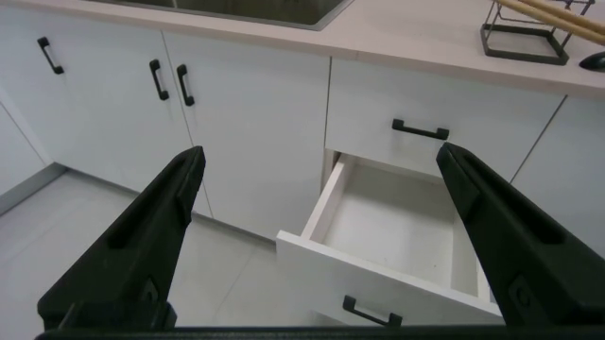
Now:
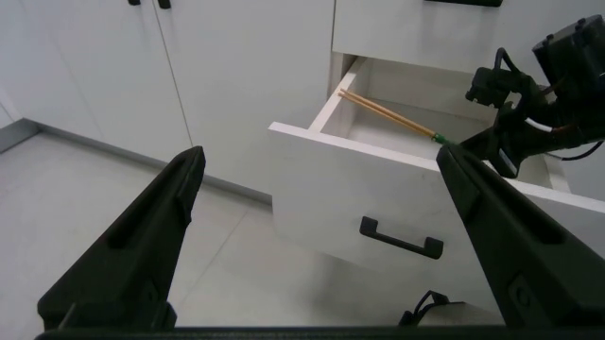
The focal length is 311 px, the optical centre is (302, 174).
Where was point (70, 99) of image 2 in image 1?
[99, 153]
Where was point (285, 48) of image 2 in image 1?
[288, 142]
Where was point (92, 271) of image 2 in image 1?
on the gripper
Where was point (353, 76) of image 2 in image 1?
[342, 165]
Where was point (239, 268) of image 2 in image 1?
[248, 304]
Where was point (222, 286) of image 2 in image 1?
[234, 320]
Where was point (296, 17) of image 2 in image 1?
[296, 123]
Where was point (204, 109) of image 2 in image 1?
[219, 174]
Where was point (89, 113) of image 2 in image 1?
[116, 166]
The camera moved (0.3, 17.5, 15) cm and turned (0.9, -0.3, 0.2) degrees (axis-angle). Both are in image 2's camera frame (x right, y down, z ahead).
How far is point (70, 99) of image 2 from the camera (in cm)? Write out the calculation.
Match in image 1: (99, 153)
Lens distortion: small
Without the rotation = (99, 153) rotated by (-0.9, 0.3, -0.2) degrees = (101, 159)
Parallax in y = 159 - 99 = 60 px
Pixels from centre = 159 - 174 = -15 px
Depth = (focal length * move down - pixels from centre * move ahead) / parallax = (311 * 17.5 - (-15) * 15) / 60 = (5442.5 - (-225)) / 60 = 5667.5 / 60 = 94.5 cm
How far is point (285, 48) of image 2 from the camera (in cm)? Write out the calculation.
Match in image 1: (288, 142)
Lens distortion: small
Without the rotation = (288, 142) rotated by (-0.9, 0.3, -0.2) degrees = (290, 147)
Parallax in y = 147 - 48 = 99 px
Pixels from centre = 147 - 174 = -27 px
Depth = (focal length * move down - pixels from centre * move ahead) / parallax = (311 * 17.5 - (-27) * 15) / 99 = (5442.5 - (-405)) / 99 = 5847.5 / 99 = 59.1 cm
